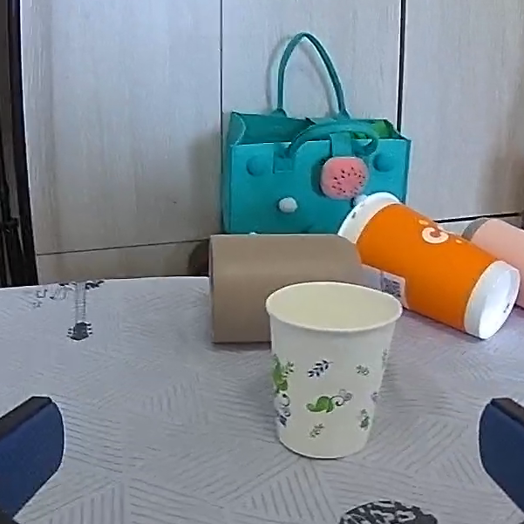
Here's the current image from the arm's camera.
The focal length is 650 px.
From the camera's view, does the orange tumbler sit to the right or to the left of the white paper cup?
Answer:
right
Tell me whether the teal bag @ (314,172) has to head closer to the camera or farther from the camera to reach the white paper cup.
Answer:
closer
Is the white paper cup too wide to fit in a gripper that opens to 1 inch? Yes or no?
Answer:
yes
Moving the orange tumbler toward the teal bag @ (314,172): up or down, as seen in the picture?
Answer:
up
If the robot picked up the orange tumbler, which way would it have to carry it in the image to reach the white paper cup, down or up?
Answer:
down
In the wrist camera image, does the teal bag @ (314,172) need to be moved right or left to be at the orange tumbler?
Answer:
right
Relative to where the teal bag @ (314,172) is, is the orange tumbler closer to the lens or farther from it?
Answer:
closer
